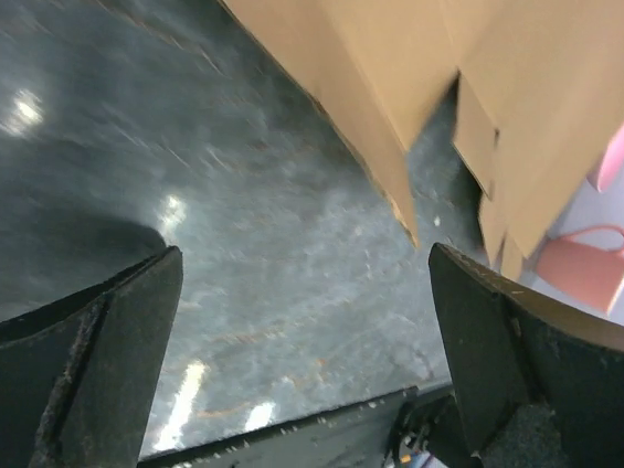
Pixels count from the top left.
Q1. if the hand moves 91 mm straight ahead, does it still fall short of the thin cardboard at (539, 20)
True or false?
A1. true

Q2. L/R offset to the thin cardboard at (539, 20) from the tips?
A2. right by 160 mm

